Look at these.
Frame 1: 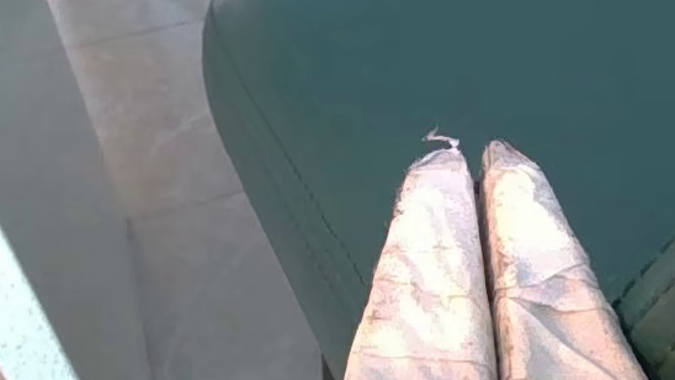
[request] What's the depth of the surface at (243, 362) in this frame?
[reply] About 972 mm from the camera.
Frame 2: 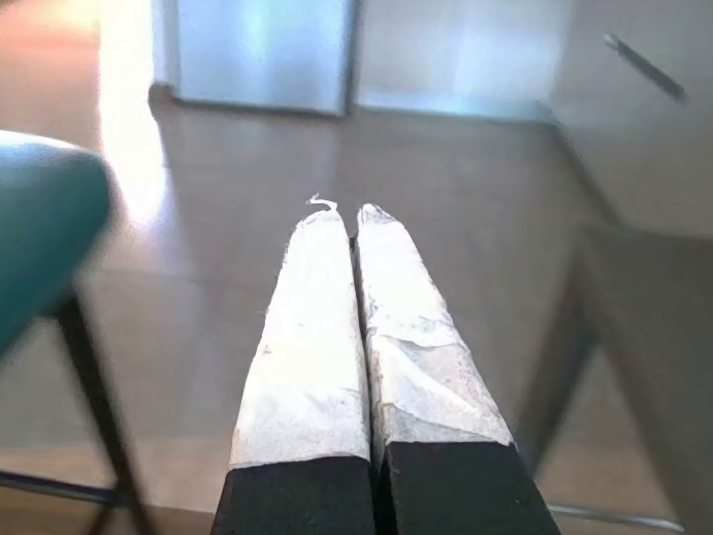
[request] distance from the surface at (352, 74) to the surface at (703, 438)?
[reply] I'd say 1963 mm.
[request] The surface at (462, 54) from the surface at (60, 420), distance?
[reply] approx 1688 mm
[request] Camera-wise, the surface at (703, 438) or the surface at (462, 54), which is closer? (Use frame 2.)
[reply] The surface at (703, 438) is in front.
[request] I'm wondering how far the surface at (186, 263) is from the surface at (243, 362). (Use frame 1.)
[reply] About 199 mm, straight-line.
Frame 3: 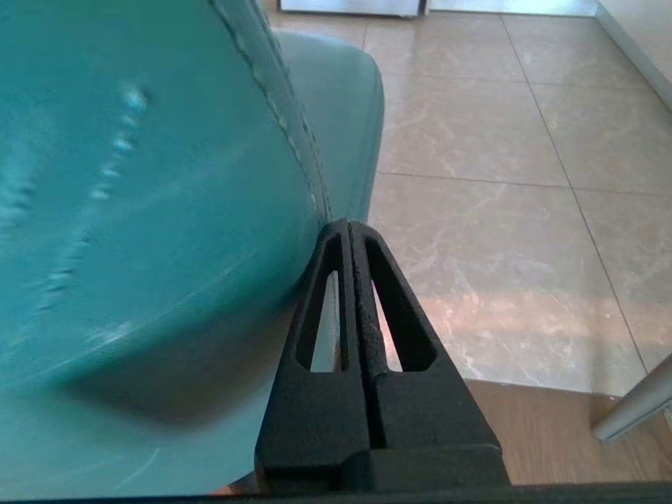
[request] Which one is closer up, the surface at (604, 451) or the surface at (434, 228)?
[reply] The surface at (604, 451) is closer to the camera.
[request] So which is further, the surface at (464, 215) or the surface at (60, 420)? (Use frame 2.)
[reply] That's the surface at (464, 215).
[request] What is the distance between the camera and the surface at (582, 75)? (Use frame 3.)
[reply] It's roughly 1597 mm from the lens.
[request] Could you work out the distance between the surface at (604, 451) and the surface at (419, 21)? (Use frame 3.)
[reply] It's about 1711 mm.
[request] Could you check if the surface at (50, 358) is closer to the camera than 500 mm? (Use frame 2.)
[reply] no
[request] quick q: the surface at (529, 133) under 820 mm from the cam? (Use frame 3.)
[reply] no
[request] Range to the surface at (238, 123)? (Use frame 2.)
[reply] Depth: 2127 mm.
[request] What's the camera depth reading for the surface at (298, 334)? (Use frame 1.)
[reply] I'd say 993 mm.
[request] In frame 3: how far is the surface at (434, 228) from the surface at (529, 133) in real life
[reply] My estimate is 531 mm.
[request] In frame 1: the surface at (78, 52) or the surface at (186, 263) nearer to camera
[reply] It looks like the surface at (186, 263) is nearer.
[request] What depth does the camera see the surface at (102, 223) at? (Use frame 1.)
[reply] The depth is 928 mm.
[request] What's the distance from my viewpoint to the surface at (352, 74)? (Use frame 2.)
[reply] 2215 mm, roughly.
